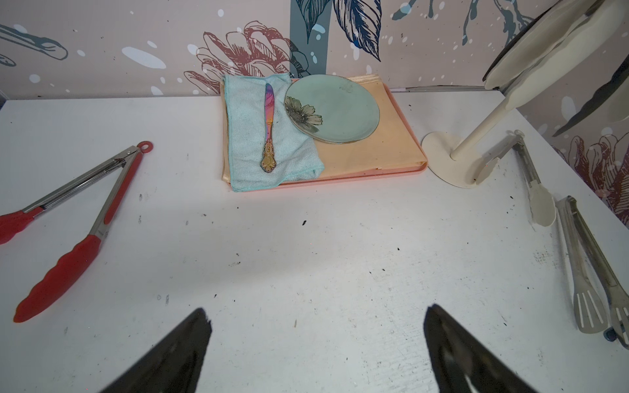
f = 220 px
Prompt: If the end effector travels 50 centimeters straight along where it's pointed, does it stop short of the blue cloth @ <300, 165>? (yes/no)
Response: No.

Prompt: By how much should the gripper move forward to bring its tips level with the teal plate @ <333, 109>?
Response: Approx. 0.431 meters.

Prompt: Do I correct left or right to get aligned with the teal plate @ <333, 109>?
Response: Right.

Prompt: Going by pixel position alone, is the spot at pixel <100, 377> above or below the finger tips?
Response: Below.

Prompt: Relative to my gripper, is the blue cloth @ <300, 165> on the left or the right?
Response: Left.

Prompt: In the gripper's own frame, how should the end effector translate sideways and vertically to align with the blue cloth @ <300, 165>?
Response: Left 0.020 meters and down 0.036 meters.

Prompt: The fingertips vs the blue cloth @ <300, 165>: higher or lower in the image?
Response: Lower.

